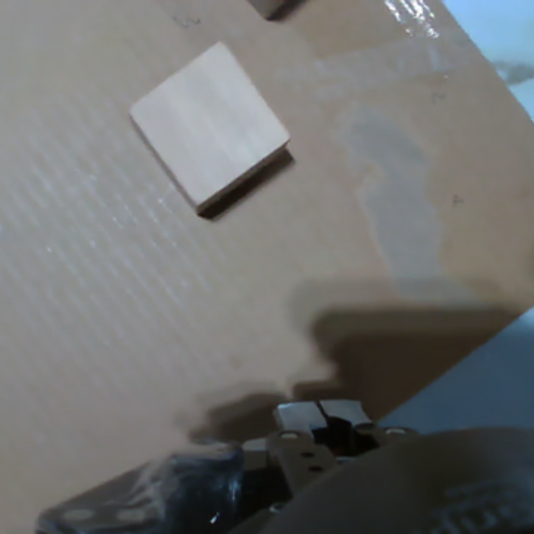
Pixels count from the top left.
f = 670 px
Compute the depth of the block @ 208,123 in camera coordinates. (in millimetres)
275
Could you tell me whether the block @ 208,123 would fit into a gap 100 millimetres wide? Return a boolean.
true
